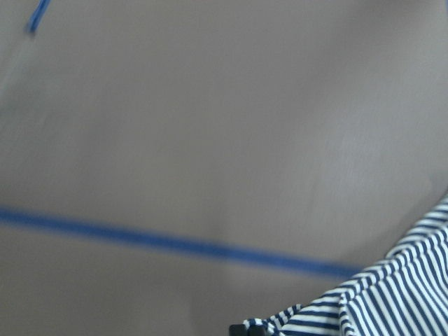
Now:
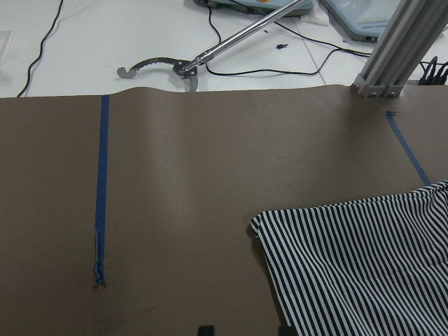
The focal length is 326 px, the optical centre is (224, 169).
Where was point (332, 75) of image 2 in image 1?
out of view
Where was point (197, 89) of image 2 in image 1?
out of view
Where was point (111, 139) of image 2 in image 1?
out of view
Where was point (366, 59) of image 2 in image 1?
out of view
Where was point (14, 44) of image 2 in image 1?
out of view
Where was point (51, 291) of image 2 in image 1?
out of view
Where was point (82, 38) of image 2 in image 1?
out of view
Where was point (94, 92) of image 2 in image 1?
out of view
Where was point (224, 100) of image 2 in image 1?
out of view
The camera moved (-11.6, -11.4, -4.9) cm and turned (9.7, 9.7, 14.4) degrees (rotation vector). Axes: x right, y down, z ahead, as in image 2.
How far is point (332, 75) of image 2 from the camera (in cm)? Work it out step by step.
Match in image 1: out of view, so can't triangulate
Estimated depth ≈ 69.4 cm
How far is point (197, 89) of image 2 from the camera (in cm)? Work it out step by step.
Match in image 1: out of view, so can't triangulate
Estimated depth ≈ 61.9 cm
